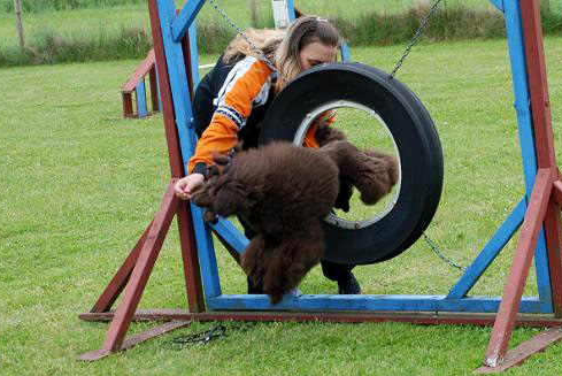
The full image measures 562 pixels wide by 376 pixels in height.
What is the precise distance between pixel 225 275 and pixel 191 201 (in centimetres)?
146

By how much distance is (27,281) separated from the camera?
6625 millimetres

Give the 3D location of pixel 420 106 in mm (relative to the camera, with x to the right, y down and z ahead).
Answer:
(601, -353, 4874)

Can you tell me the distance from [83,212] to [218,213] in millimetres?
3749

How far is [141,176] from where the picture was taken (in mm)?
9537

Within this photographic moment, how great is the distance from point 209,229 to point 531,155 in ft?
5.59

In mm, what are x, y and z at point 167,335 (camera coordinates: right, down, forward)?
(-547, 708, 5477)

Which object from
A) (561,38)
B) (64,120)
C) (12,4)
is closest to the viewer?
(64,120)

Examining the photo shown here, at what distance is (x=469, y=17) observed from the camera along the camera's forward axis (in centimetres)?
1755

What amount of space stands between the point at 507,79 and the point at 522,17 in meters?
8.50

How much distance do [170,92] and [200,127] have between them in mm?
238

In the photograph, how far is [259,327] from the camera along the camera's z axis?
5.39 m

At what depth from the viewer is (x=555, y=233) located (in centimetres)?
476

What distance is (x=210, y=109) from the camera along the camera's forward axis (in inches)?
217

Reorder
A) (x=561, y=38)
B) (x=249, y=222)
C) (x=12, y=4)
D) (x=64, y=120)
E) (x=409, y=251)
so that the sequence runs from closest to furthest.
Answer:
(x=249, y=222), (x=409, y=251), (x=64, y=120), (x=561, y=38), (x=12, y=4)

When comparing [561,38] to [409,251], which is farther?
[561,38]

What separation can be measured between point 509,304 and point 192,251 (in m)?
1.77

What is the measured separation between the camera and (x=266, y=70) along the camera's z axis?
17.2ft

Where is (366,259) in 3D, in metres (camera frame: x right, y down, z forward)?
(0.38, 0.32, 5.05)

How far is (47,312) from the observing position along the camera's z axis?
235 inches

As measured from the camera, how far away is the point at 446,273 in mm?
6032

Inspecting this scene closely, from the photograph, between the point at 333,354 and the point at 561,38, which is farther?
the point at 561,38

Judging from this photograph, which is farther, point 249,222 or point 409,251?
point 409,251
